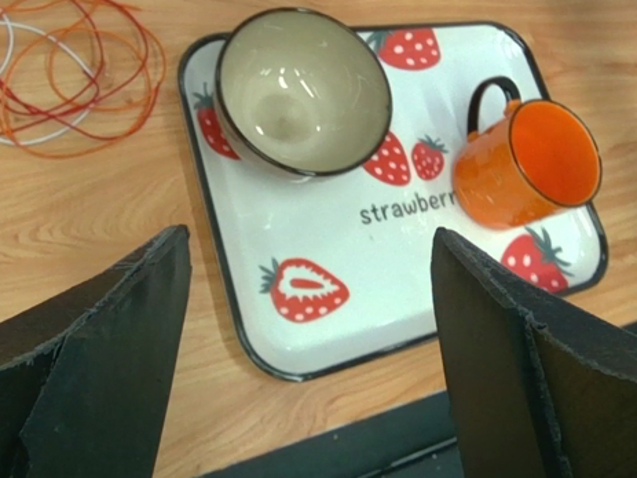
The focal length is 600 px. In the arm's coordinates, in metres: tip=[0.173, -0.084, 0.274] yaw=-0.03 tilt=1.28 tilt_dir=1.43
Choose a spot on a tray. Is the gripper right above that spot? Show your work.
Tray: at (324, 241)
Where the gripper would land: (162, 343)
Gap right in the image: about 0.112 m
Gap up in the image: about 0.080 m
Image right, in the arm's axes = (cos(yaw), sin(yaw)) = (cos(-0.03), sin(-0.03)) = (1.000, -0.030)
Image up, in the arm's axes = (-sin(yaw), cos(yaw)) = (0.030, 1.000)
Move = gap right * image right + gap up * image up = 0.112 * (1.000, -0.030) + 0.080 * (0.030, 1.000) = (0.114, 0.077) m
Target = tip + move = (0.173, -0.084) + (0.114, 0.077) = (0.287, -0.007) m
Length of the move = sqrt(0.114^2 + 0.077^2) = 0.138 m
Lined up (within 0.02 m)? 0.138 >= 0.02, so no
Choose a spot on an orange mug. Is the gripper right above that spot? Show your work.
Orange mug: at (498, 179)
Where the gripper would land: (162, 343)
Gap right in the image: about 0.232 m
Gap up in the image: about 0.127 m
Image right, in the arm's axes = (cos(yaw), sin(yaw)) = (cos(-0.03), sin(-0.03)) = (1.000, -0.030)
Image up, in the arm's axes = (-sin(yaw), cos(yaw)) = (0.030, 1.000)
Move = gap right * image right + gap up * image up = 0.232 * (1.000, -0.030) + 0.127 * (0.030, 1.000) = (0.236, 0.120) m
Target = tip + move = (0.173, -0.084) + (0.236, 0.120) = (0.409, 0.036) m
Length of the move = sqrt(0.236^2 + 0.120^2) = 0.265 m
Lined up (within 0.02 m)? 0.265 >= 0.02, so no
